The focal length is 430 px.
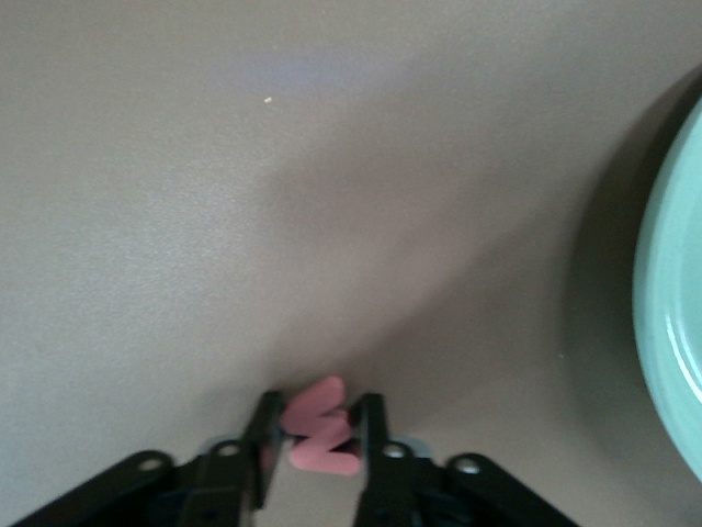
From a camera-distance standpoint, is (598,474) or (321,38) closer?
(321,38)

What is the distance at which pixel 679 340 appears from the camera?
137mm

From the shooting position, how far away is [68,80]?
139 mm

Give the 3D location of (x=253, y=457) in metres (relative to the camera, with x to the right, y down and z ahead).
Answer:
(-0.029, 0.056, 0.122)

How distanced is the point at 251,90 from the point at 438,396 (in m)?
0.12

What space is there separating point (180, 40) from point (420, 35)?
0.256 ft

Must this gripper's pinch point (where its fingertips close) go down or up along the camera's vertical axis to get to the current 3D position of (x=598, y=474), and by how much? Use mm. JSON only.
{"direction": "down", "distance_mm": 19}

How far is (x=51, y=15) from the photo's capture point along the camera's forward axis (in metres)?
0.14

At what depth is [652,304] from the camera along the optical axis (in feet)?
0.40

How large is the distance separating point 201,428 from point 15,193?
105mm

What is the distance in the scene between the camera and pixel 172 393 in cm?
15.6

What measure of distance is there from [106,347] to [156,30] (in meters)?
0.11

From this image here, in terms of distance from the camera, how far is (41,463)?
0.16 metres

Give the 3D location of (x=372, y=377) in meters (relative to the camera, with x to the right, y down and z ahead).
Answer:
(0.007, 0.041, 0.154)

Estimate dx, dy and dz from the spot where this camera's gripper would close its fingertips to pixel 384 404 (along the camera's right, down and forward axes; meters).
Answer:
(0.022, -0.009, -0.009)

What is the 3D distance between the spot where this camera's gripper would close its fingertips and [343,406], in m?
0.01

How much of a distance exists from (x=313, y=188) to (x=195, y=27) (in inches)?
2.51

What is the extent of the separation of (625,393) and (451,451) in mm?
67

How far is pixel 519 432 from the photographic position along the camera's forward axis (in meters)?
0.16

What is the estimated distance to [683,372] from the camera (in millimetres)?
134

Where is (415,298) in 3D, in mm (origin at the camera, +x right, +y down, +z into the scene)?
(22, 12, 150)

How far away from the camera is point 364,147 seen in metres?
0.14

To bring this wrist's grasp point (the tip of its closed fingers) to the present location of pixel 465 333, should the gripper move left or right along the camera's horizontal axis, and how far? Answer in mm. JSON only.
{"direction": "right", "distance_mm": 51}
